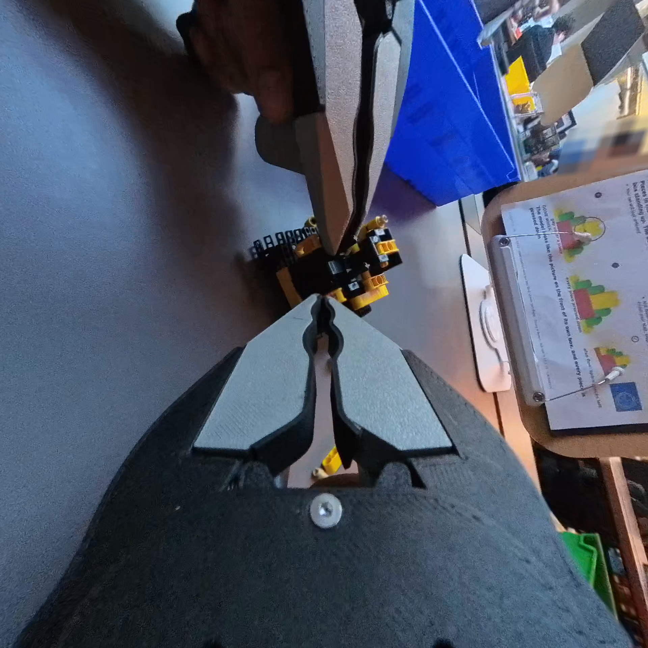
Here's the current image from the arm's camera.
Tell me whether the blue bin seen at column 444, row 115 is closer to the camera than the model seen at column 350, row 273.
No.
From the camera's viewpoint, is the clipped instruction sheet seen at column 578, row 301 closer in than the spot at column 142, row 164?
No.
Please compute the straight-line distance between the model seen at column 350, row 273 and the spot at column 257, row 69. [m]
I get 0.099 m.
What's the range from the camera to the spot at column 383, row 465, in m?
That's 0.067 m.
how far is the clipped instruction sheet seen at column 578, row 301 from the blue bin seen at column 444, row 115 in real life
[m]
My estimate is 0.263 m.
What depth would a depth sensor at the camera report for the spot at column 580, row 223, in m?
Roughly 0.329 m from the viewpoint.
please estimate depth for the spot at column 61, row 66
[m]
0.122 m or so.
